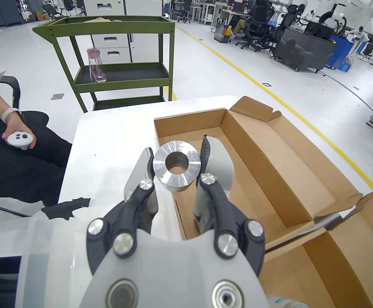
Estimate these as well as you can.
**Question:** For this image, is the camera closer to pixel <66, 85> or not, when compared with pixel <286, 233>?
**Answer:** Nope.

**Question:** How long would a straight line from pixel <321, 77> to pixel <66, 85> be? Use centimetres. Round it. Don't use digits.
**Answer:** Four hundred sixteen centimetres.

**Question:** Compare the depth of pixel <229, 135> and pixel <321, 77>. Which is farther?
**Answer:** Pixel <321, 77>.

